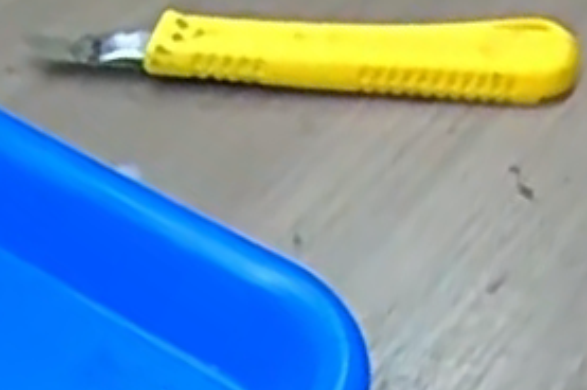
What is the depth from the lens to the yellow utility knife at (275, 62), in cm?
34.8
